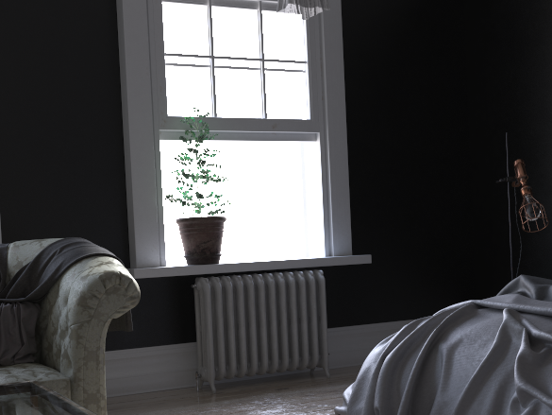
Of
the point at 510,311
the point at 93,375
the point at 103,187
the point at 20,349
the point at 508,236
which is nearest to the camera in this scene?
the point at 510,311

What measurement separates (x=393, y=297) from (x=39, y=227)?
3.06m

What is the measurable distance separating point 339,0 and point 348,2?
236 millimetres

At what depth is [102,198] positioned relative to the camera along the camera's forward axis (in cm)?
595

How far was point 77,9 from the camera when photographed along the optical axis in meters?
5.95

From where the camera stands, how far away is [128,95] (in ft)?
19.5

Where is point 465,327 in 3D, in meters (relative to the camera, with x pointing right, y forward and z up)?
(0.87, 3.86, -0.55)

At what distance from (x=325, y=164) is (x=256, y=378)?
1782 millimetres

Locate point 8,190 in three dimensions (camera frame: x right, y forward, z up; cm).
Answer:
(-182, 563, 12)

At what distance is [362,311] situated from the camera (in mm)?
6980

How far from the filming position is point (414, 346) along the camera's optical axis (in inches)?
157

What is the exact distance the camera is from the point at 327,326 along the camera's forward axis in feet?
22.3

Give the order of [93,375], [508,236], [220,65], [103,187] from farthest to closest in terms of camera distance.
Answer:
[508,236]
[220,65]
[103,187]
[93,375]

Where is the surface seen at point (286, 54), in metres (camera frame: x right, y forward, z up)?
(0.08, 6.67, 1.19)

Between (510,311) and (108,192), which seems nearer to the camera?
(510,311)

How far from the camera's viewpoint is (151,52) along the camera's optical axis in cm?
609

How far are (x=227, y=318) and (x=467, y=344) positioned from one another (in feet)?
8.39

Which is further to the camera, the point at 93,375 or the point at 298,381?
the point at 298,381

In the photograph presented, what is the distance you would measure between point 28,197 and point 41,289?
133 centimetres

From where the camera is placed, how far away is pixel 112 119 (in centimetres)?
603

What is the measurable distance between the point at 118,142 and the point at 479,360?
3358 millimetres

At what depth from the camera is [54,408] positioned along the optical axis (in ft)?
8.27

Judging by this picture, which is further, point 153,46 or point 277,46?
point 277,46
